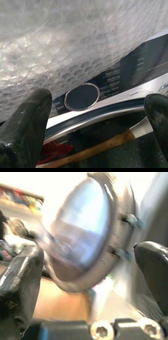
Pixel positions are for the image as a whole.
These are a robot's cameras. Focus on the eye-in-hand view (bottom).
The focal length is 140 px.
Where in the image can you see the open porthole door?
(86, 231)

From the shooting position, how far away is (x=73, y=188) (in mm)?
512

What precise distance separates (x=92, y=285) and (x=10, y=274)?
0.30 m

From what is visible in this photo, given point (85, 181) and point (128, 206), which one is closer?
point (128, 206)

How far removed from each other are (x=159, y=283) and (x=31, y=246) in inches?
3.02

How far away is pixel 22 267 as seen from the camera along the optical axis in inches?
2.58

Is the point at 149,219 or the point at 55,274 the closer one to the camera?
the point at 149,219

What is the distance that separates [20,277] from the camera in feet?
0.20

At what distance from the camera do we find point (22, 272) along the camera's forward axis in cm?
6.3

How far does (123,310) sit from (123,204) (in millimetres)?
246

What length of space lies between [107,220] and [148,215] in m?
0.09

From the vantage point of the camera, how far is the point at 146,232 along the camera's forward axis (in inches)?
12.70

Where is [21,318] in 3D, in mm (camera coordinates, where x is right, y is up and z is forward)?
(-30, -30, 66)

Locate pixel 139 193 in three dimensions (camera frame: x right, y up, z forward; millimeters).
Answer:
(129, 145, 330)

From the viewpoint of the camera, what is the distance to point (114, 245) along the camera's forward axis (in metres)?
0.33

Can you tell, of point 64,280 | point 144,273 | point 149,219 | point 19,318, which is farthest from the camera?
point 64,280

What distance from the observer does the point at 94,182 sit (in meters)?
0.41

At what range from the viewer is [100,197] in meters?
0.38
